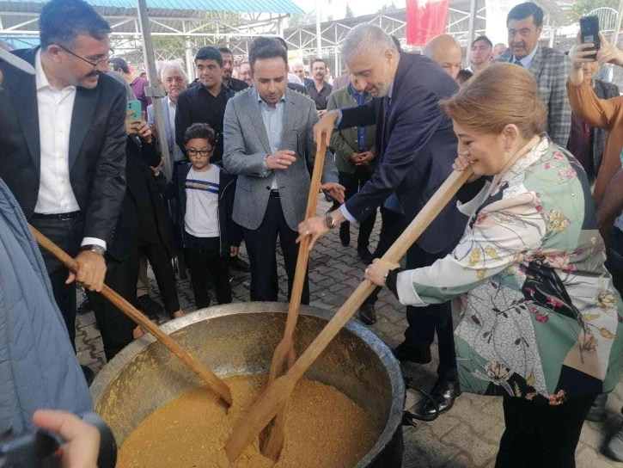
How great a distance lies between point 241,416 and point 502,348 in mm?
1577

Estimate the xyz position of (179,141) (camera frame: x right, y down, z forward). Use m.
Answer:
(-1.24, -0.87, 4.15)

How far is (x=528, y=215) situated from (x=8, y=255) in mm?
1636

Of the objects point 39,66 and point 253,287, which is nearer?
point 39,66

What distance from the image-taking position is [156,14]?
6.94 metres

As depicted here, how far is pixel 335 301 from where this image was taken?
4320 mm

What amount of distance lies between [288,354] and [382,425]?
61 centimetres

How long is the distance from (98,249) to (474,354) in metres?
2.02

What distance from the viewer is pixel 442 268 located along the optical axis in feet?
5.33

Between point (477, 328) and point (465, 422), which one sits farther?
point (465, 422)

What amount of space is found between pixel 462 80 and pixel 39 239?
168 inches

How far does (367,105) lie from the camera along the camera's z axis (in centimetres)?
327

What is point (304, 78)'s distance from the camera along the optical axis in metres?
9.07

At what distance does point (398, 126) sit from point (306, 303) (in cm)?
173

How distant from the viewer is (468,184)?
218 cm

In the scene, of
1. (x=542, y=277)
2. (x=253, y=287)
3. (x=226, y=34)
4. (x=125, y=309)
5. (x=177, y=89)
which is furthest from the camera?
(x=226, y=34)

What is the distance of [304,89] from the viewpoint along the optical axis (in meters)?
5.27

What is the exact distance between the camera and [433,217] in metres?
1.84

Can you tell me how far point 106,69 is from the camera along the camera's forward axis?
273 cm

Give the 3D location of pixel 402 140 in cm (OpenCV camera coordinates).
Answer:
(52, -53, 250)

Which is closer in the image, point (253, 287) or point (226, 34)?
point (253, 287)

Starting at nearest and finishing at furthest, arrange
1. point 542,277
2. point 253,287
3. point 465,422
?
point 542,277 < point 465,422 < point 253,287

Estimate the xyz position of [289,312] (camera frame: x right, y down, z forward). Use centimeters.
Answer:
(-12, 43, 241)
